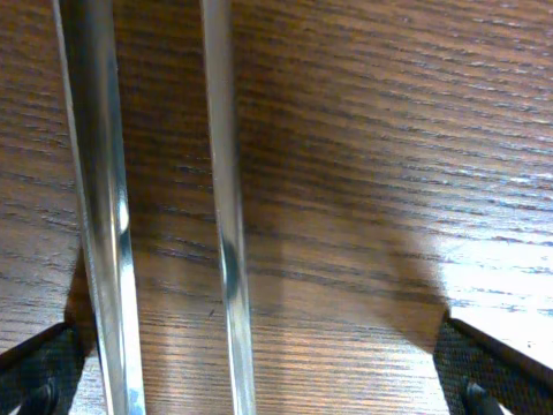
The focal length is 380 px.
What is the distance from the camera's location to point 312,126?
79 mm

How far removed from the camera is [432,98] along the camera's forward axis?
78 millimetres

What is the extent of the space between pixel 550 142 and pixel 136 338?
0.355 feet

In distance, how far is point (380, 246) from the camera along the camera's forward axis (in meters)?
0.09

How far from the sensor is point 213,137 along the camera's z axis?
79 mm

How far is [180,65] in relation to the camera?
0.243ft

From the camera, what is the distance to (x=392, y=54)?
7.5 centimetres

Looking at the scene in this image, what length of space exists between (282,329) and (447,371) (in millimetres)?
41

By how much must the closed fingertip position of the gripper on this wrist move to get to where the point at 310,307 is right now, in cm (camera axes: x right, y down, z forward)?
(1.3, -0.9, 0.0)

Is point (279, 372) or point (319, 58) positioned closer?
point (319, 58)

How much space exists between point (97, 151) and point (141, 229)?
0.02 metres

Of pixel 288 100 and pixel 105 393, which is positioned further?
pixel 105 393

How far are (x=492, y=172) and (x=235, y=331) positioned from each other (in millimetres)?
72

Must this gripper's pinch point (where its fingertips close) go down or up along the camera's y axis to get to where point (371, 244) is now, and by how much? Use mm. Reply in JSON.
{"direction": "up", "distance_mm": 25}

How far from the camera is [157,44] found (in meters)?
0.07

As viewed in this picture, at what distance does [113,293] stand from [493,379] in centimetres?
8.6

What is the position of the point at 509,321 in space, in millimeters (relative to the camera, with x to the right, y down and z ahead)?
(61, 30, 99)

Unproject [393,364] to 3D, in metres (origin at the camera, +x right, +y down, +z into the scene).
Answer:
(0.032, 0.043, 0.103)

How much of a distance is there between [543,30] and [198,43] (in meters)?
0.07

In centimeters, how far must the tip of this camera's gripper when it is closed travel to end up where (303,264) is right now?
2.4

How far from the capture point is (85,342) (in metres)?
0.10

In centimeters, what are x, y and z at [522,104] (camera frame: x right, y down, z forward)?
(5.1, -2.1, 7.9)

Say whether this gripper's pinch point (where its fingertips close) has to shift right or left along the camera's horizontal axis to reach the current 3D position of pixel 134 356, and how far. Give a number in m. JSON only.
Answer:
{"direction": "left", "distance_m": 0.033}

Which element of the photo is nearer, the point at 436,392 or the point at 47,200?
the point at 47,200

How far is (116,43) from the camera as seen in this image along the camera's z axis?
7.2 cm
